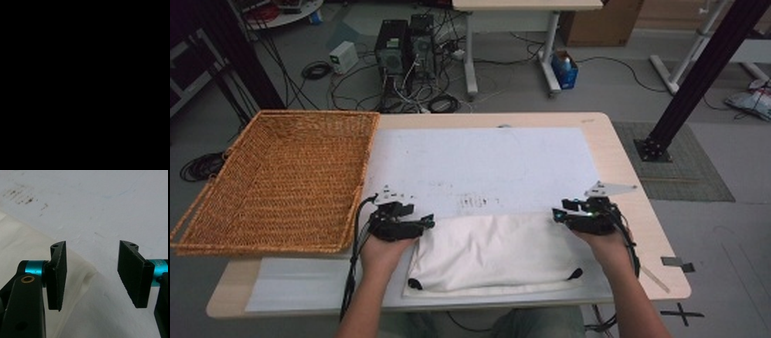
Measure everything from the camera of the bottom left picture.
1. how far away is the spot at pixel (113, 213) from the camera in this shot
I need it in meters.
Somewhere near 0.199 meters.
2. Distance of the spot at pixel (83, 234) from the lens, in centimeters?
That's 18.2 centimeters.
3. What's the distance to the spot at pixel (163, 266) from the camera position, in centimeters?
It's about 8.0 centimeters away.
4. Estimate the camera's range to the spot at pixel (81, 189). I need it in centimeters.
Close to 23.6 centimeters.
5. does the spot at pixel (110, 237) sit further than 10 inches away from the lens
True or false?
false
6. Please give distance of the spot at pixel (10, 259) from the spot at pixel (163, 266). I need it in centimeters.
They're about 15.4 centimeters apart.
